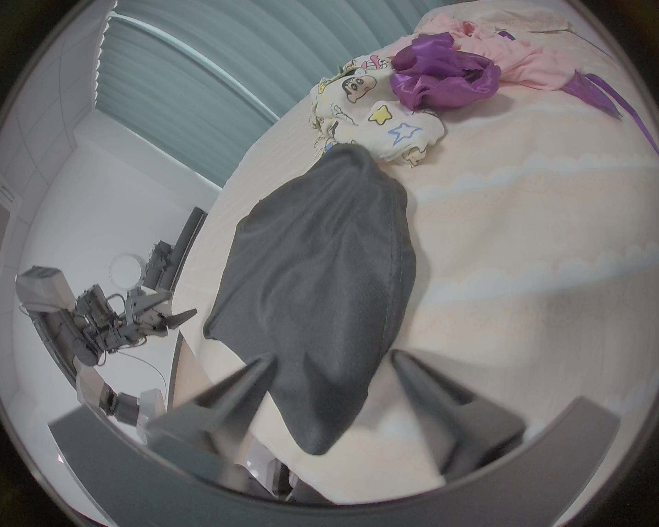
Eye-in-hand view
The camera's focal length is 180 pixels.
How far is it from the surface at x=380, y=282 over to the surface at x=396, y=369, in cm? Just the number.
5.2
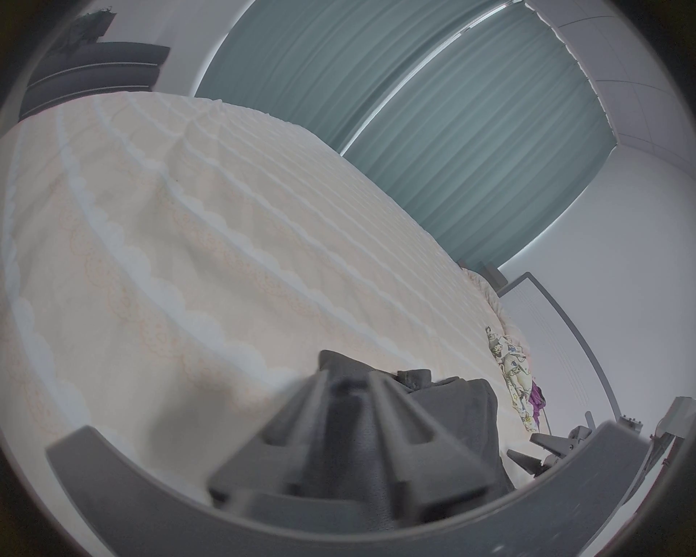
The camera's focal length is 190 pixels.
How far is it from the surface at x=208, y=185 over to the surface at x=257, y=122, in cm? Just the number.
46.7
